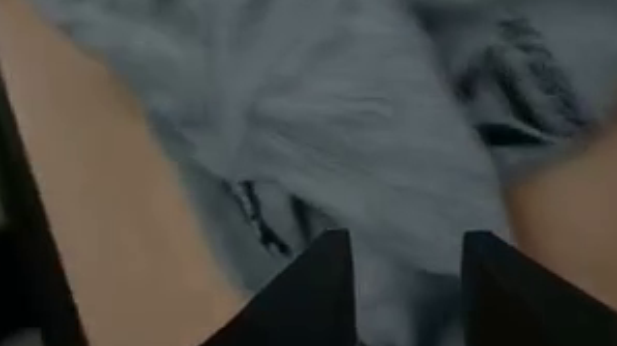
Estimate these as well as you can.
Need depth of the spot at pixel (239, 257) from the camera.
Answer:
21.5 cm
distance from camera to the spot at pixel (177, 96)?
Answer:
20.9 cm
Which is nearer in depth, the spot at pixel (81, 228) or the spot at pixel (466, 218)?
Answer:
The spot at pixel (466, 218)
